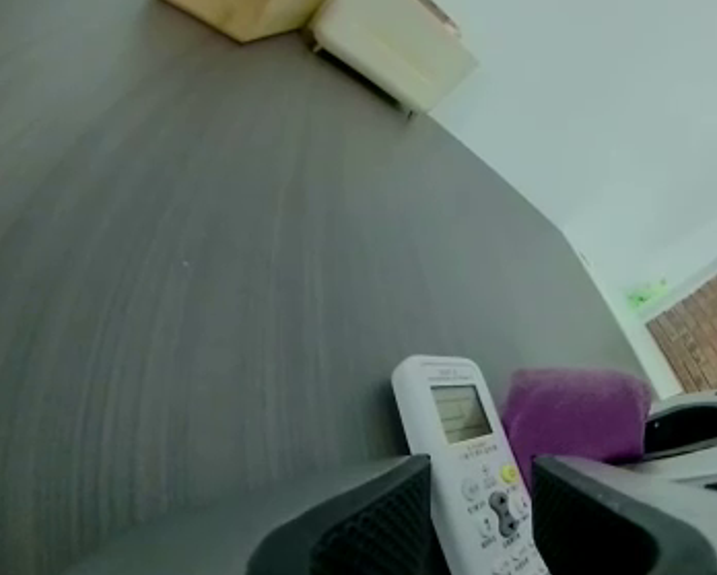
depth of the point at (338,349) It's 138 millimeters away.
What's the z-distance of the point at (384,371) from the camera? Around 142 millimeters.
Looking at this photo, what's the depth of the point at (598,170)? About 639 millimeters from the camera.
